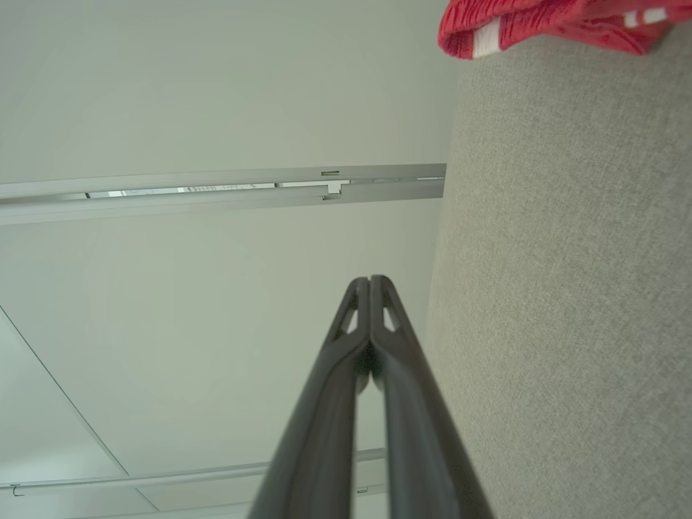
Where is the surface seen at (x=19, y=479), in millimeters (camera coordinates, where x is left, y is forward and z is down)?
(1028, 1092, 694)

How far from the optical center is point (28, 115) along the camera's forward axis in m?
0.576

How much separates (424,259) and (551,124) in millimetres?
567

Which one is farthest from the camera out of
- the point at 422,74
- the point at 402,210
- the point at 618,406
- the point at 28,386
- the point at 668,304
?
the point at 28,386

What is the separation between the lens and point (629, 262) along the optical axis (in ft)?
0.488

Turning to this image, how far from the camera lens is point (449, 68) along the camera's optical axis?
22.03 inches

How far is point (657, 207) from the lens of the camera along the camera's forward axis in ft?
0.442

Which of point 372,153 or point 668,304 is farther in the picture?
point 372,153

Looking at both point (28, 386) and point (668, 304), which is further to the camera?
point (28, 386)

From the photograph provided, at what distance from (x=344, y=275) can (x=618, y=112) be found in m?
0.636

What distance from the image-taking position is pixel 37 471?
1073 mm

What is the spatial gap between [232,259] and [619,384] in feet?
2.200

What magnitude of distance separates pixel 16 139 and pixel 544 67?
0.783 meters

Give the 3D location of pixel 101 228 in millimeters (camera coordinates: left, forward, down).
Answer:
(460, 678, -59)

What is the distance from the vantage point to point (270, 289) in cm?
76.7

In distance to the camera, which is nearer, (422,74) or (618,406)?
(618,406)

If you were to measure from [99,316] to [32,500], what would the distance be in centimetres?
92.0

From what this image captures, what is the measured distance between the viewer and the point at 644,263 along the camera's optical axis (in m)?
0.142

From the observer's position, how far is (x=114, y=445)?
102.4cm

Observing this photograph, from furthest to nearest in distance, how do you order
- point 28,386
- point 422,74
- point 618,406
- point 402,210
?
point 28,386
point 402,210
point 422,74
point 618,406

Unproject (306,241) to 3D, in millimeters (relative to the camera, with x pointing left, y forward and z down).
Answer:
(77, 713, -35)

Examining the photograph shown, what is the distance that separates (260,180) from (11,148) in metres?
0.423

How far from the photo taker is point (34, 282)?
73.2cm
